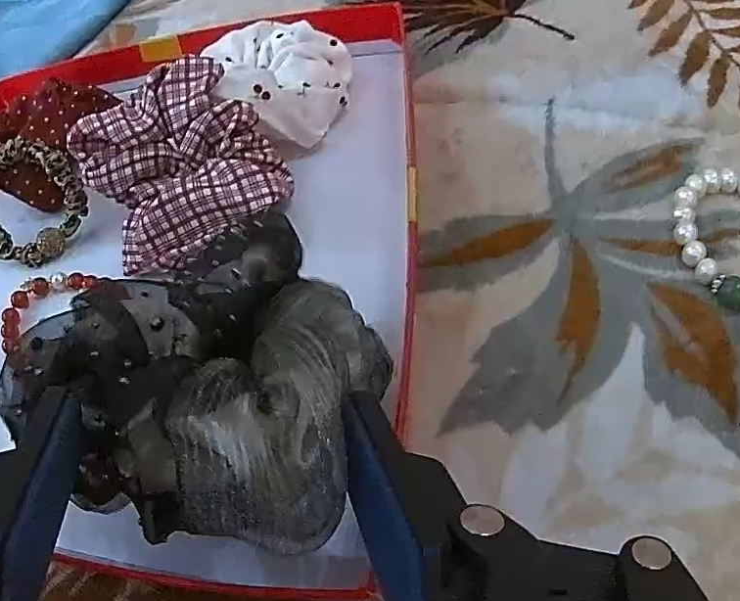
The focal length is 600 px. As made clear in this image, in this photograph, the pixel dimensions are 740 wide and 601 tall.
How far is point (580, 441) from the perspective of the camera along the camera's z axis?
0.173 m

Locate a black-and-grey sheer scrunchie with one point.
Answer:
(238, 410)

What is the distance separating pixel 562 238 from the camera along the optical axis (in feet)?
0.710

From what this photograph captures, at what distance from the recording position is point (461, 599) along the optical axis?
73 millimetres

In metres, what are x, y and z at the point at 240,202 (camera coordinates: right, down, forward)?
(-0.045, -0.035, 0.206)

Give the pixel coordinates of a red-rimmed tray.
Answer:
(407, 196)

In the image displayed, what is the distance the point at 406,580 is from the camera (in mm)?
79

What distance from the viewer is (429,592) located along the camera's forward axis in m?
0.073

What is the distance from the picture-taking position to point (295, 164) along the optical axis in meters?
0.250

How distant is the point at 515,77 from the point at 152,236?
0.182 meters

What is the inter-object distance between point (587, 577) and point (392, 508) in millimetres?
33

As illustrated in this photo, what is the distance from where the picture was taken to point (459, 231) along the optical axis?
0.739 ft

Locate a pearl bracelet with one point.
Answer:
(691, 236)

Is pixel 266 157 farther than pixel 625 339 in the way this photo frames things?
Yes

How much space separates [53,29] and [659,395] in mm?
458

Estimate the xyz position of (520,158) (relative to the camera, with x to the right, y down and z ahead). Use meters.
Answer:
(0.064, -0.057, 0.241)

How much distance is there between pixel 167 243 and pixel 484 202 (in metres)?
0.122

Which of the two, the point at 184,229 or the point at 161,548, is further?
the point at 184,229

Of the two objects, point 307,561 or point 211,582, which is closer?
point 211,582

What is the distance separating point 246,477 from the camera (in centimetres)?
10.0
